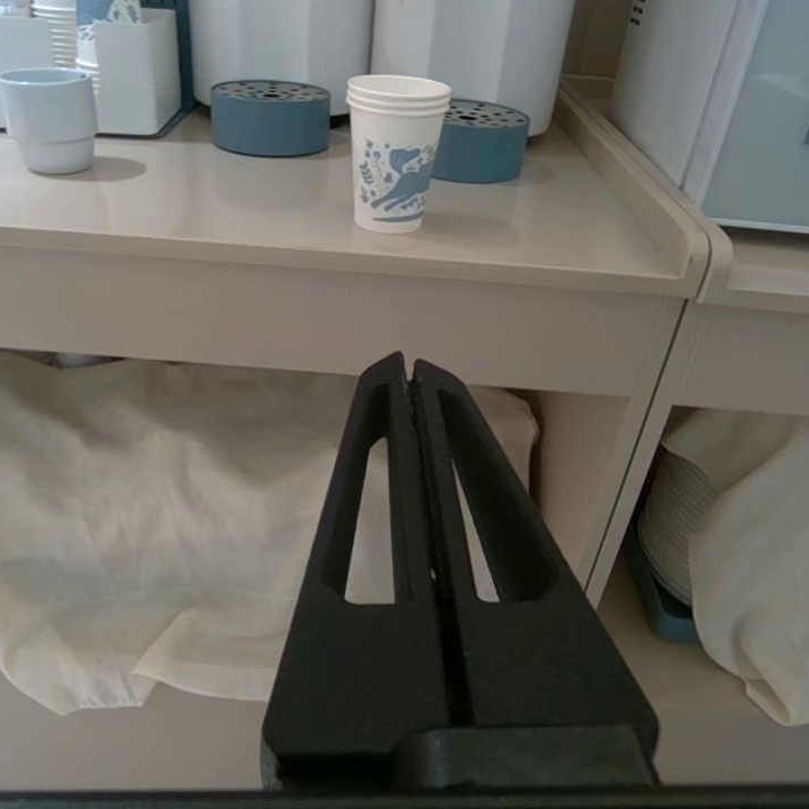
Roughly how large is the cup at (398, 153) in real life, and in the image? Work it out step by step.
Real size ≈ 11.4 cm
Opposite edges: (398, 76), (398, 233)
Size in the image = 233 - 76 = 157 px
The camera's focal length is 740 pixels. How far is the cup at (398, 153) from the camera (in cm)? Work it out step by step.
Depth = focal length · real size / size in the image = 740 · 11.4 / 157 = 53.7 cm
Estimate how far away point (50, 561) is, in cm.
82.3
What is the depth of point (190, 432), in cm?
79.2
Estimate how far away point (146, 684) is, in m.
0.802
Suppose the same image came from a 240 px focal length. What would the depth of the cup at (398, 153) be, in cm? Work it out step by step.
Depth = focal length · real size / size in the image = 240 · 11.4 / 157 = 17.4 cm
